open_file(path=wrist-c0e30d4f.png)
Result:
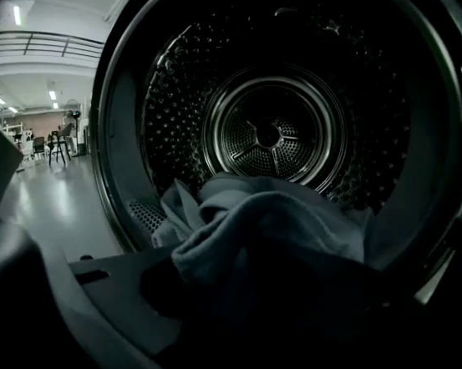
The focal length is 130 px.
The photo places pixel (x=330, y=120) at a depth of 34 centimeters.
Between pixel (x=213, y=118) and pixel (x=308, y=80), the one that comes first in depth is pixel (x=308, y=80).
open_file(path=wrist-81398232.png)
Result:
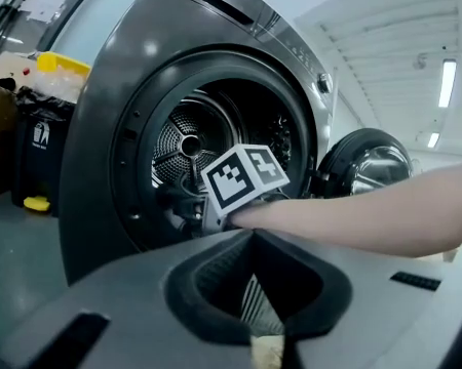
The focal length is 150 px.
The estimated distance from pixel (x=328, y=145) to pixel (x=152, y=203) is 50 centimeters.
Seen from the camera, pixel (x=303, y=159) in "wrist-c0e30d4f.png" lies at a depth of 45 centimeters.
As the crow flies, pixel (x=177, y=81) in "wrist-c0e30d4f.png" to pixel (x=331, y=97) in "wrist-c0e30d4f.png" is 52 centimeters.
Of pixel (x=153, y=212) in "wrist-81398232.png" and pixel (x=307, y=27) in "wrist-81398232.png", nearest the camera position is pixel (x=153, y=212) in "wrist-81398232.png".
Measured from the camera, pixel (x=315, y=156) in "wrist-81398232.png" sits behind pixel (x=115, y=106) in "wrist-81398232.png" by 24 centimeters.
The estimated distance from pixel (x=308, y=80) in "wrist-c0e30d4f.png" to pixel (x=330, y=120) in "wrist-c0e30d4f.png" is 17 centimeters.
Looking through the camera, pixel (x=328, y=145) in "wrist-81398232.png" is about 43 centimeters away.
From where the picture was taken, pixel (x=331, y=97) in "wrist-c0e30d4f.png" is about 31 centimeters away.
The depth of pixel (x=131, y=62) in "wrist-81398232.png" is 15 centimeters.
